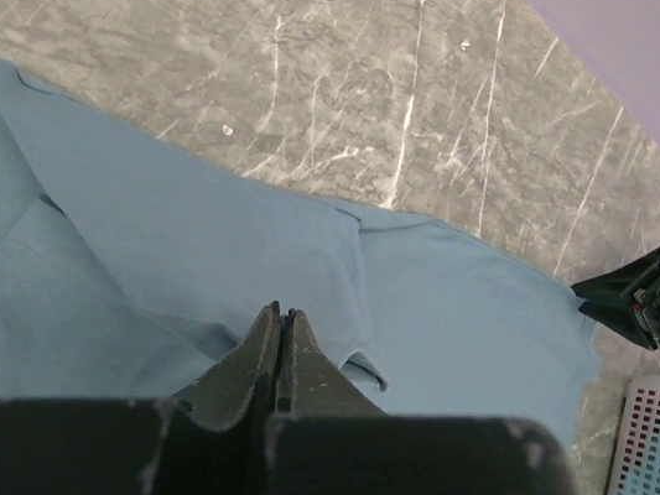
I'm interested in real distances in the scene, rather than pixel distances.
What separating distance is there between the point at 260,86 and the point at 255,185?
0.228ft

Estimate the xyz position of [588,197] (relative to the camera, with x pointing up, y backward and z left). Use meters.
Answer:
(0.057, -0.569, -0.297)

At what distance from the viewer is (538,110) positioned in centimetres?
51.3

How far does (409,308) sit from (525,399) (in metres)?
0.194

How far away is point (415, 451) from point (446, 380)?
428mm

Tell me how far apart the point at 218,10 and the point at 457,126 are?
231 mm

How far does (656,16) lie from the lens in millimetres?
481

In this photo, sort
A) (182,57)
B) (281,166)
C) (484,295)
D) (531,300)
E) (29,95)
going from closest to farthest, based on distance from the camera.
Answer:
(29,95) → (182,57) → (281,166) → (484,295) → (531,300)

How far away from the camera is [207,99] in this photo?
0.310 meters

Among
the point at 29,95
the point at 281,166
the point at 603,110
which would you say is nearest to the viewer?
the point at 29,95

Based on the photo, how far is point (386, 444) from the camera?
1.27 inches

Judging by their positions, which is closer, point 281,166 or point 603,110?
point 281,166

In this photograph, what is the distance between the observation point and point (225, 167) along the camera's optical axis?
317mm

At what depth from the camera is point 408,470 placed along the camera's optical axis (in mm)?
31

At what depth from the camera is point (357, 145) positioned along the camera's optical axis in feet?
1.244

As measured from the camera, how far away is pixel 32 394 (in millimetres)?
253

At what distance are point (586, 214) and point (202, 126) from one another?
0.456 metres

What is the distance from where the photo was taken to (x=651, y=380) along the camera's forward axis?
59.2 centimetres

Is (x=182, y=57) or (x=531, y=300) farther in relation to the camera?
(x=531, y=300)

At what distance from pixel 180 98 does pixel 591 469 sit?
0.604m

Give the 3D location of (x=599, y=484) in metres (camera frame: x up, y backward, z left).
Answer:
(-0.286, -0.587, -0.326)

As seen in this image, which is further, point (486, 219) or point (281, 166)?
point (486, 219)

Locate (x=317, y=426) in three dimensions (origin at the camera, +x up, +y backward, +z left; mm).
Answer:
(-12, -33, 1)
